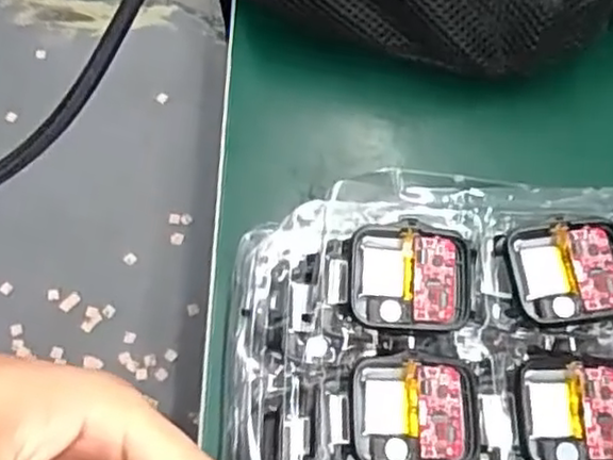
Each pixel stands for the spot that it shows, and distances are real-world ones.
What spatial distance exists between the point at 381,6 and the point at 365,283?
0.518 ft

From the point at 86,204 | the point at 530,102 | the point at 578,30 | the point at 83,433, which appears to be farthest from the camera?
the point at 86,204

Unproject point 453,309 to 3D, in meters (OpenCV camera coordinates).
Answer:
(0.052, 0.028, 0.253)

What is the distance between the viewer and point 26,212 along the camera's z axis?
1141 millimetres

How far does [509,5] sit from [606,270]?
143 millimetres

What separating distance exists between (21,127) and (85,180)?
0.415ft

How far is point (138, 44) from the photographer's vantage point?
3.972ft

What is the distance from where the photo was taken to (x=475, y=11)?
0.336 meters

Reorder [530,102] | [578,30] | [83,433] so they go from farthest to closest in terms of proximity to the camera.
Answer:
[530,102] → [578,30] → [83,433]

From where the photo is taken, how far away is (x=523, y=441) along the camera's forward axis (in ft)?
0.778

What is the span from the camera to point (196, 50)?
1186mm

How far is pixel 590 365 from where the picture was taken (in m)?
0.243

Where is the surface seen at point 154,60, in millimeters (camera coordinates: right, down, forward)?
(-252, -282, 1200)

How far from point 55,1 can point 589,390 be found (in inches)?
46.77

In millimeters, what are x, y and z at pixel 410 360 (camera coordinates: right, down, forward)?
(35, 44, 243)

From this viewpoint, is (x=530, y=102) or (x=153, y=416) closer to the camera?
(x=153, y=416)

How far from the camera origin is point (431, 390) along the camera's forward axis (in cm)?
24.2

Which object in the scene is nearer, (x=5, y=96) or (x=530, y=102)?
(x=530, y=102)

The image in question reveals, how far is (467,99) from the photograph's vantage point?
1.218ft

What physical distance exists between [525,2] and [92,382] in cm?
24.9

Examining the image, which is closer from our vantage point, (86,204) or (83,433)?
(83,433)

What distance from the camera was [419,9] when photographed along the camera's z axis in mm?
341

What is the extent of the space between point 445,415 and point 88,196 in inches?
39.12
